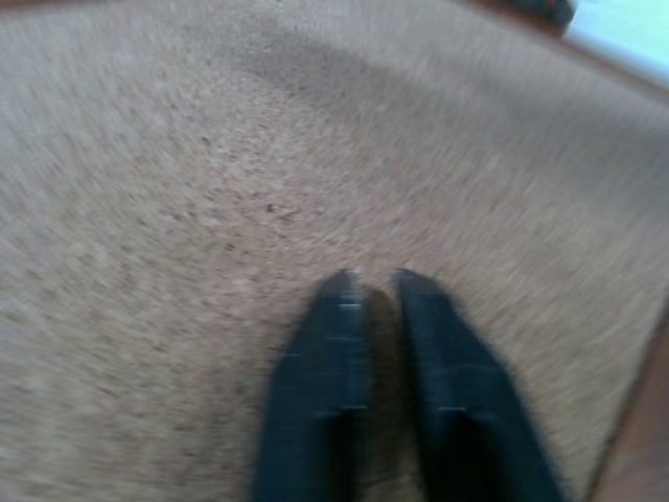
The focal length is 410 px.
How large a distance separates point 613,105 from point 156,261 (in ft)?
0.753

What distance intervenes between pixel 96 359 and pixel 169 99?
10.1cm

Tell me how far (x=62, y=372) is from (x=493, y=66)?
0.227 meters

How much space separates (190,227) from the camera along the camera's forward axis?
4.50 inches

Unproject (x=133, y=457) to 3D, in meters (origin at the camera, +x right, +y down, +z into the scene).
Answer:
(-0.038, 0.040, 0.078)

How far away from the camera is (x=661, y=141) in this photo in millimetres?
190

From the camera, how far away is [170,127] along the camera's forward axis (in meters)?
0.140

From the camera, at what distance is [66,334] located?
0.297 ft

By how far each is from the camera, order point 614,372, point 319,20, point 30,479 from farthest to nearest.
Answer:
1. point 319,20
2. point 614,372
3. point 30,479

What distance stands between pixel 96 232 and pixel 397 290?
0.261 ft

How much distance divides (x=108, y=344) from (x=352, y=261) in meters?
0.063

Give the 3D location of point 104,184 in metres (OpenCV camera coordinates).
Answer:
(-0.066, -0.019, 0.119)

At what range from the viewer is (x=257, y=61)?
7.02 inches

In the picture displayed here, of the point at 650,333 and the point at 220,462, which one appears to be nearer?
the point at 220,462

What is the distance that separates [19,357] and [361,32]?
0.671 feet

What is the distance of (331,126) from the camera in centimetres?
15.6

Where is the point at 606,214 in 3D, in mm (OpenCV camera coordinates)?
(100, -12, 147)

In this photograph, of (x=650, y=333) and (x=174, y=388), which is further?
(x=650, y=333)

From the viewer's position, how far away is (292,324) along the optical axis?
0.100 meters

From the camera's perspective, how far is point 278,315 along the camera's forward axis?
10.1cm

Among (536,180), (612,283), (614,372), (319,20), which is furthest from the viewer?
(319,20)

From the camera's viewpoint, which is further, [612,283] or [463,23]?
[463,23]

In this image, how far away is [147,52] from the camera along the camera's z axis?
16.9 cm
